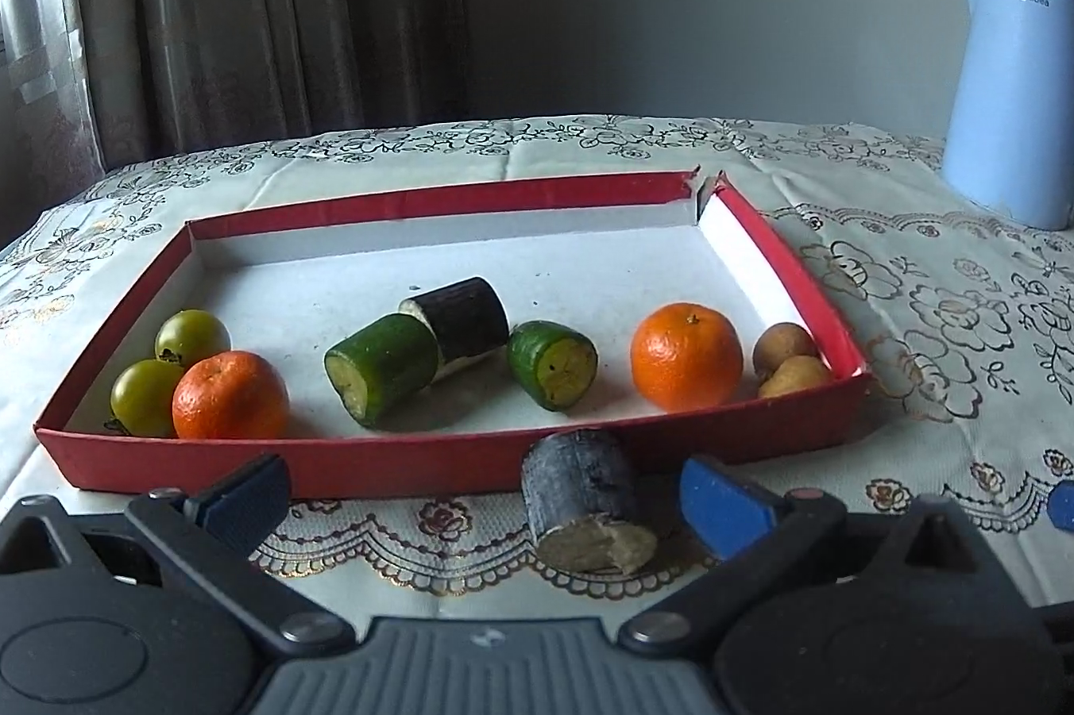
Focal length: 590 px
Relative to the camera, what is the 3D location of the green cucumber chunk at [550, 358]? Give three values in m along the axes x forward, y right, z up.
[0.207, 0.022, -0.015]

